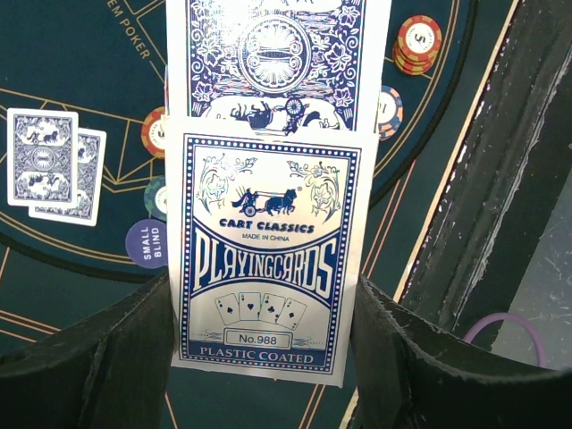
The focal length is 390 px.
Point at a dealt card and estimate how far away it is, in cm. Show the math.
Location: (42, 130)
Endpoints: (42, 110), (42, 206)
Apparent size = 206 - 110 = 96 px
Real size ≈ 8.8 cm
Distance = focal length · real size / apparent size = 390 · 8.8 / 96 = 35.8 cm
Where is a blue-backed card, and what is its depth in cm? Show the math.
Location: (276, 62)
Endpoints: (169, 67), (382, 67)
Apparent size = 382 - 169 = 213 px
Real size ≈ 6.3 cm
Distance = focal length · real size / apparent size = 390 · 6.3 / 213 = 11.5 cm
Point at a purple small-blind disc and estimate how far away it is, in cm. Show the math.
Location: (145, 237)
Endpoints: (145, 219), (147, 268)
Apparent size = √((147 - 145)² + (268 - 219)²) = 49 px
Real size ≈ 4.6 cm
Distance = focal length · real size / apparent size = 390 · 4.6 / 49 = 36.6 cm
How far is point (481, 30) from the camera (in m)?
0.37
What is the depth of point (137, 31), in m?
0.34
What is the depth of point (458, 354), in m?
0.07
